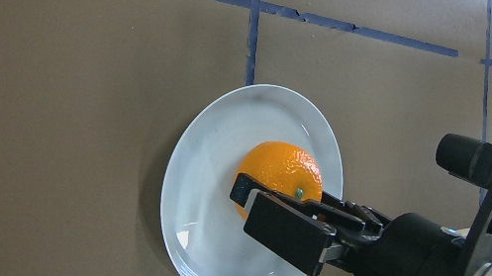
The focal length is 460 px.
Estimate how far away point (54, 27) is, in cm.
31.8
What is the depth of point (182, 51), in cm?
37.5
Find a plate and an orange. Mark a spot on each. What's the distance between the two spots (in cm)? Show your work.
Plate: pixel (222, 262), depth: about 38.9 cm
Orange: pixel (279, 164), depth: about 37.1 cm
Difference in the image plane: about 9.9 cm
Depth difference = 38.9 - 37.1 = 1.8 cm
Total distance = sqrt(difference in the image plane^2 + depth difference^2) = sqrt(9.9^2 + 1.8^2) = 10.1 cm
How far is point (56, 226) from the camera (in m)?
0.317
